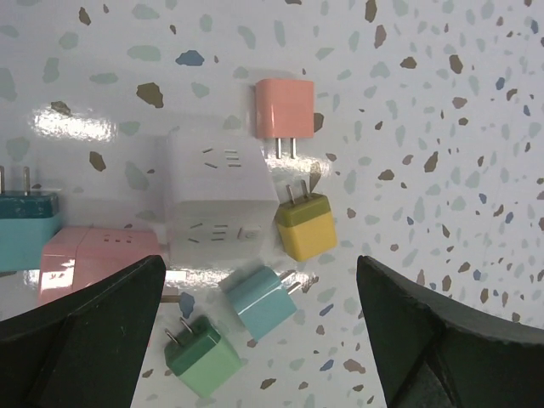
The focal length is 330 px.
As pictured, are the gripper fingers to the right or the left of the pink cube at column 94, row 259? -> right
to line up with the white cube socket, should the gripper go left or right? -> left
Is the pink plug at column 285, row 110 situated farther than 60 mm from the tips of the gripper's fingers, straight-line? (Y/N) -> Y
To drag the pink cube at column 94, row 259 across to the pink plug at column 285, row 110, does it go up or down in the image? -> up
